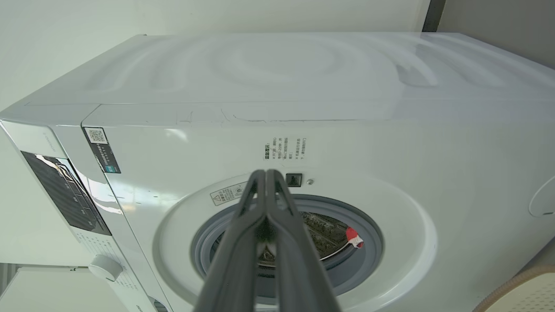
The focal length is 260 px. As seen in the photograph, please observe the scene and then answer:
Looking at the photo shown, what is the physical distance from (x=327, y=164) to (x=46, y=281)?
5.780ft

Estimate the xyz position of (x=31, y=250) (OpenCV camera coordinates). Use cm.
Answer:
(-136.0, 52.3, 130.0)

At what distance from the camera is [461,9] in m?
0.704

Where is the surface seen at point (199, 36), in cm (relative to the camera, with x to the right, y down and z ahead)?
(-19.7, -30.2, 65.0)

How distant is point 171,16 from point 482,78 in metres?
0.778

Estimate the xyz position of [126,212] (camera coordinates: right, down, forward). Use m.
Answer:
(-0.215, 0.080, 0.355)

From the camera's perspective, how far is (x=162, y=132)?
0.280 metres

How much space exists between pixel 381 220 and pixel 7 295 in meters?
1.875

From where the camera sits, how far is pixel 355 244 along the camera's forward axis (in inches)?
19.35

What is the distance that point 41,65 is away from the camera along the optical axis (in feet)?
2.605

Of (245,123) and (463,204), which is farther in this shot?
(463,204)

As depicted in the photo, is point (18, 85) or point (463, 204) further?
point (18, 85)

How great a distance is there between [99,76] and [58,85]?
5.7 centimetres

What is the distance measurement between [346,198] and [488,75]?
0.314 meters

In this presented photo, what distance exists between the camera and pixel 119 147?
0.290m

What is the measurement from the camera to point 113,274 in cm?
44.1

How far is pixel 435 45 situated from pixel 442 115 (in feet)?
1.350

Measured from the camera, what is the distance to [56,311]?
114.8 centimetres

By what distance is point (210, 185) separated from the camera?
1.076ft

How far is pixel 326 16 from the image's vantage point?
2.574 ft

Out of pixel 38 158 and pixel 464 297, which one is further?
pixel 464 297

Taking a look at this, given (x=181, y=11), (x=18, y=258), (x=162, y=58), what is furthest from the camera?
(x=18, y=258)

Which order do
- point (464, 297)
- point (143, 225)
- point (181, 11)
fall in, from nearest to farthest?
point (143, 225) → point (464, 297) → point (181, 11)
